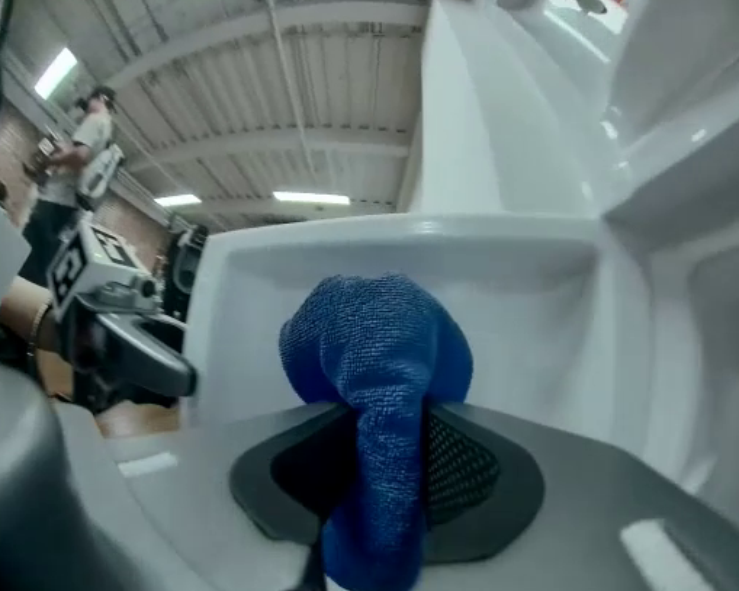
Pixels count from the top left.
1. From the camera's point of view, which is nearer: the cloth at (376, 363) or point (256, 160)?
cloth at (376, 363)
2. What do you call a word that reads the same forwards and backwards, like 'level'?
A word like that is called a palindrome.
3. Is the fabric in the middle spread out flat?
No, it's bunched up.
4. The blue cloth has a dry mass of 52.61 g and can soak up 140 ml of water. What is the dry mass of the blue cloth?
The blue cloth has a dry mass of 52.61 g.
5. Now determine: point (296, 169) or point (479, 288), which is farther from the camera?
point (296, 169)
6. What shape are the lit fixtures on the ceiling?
Long, thin rectangles.
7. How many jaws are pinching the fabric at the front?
Two jaws are pinching it.
